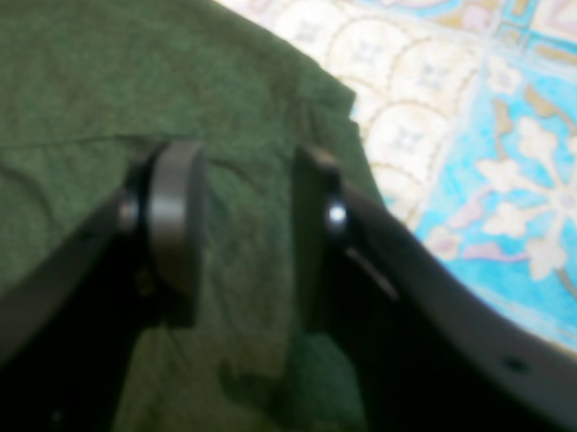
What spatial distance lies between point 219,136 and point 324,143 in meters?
0.05

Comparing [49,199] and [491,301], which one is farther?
[49,199]

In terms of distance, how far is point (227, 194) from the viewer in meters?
0.19

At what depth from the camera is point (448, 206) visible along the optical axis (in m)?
0.18

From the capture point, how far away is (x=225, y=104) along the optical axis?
0.20m

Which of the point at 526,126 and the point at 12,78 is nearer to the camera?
the point at 526,126

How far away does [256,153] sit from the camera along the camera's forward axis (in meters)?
0.19

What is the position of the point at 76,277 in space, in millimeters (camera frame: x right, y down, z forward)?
(-35, 10, 69)

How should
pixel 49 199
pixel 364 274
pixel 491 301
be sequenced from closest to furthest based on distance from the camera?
pixel 364 274, pixel 491 301, pixel 49 199

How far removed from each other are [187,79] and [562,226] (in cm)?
16.6

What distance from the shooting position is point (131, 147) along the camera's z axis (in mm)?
202

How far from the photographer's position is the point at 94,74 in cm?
20.8

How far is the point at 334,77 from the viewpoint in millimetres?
191

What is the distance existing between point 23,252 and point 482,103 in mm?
219

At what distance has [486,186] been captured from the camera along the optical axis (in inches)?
7.12

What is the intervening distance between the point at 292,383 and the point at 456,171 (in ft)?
0.35

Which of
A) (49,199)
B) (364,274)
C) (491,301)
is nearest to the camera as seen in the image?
(364,274)

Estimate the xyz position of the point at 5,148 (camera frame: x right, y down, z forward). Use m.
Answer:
(-0.147, -0.035, 0.211)

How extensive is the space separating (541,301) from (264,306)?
4.11 inches

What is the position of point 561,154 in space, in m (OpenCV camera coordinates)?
(0.103, -0.024, 0.178)

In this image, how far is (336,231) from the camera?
8.6 cm

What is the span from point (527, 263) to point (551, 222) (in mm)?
18

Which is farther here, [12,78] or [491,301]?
[12,78]
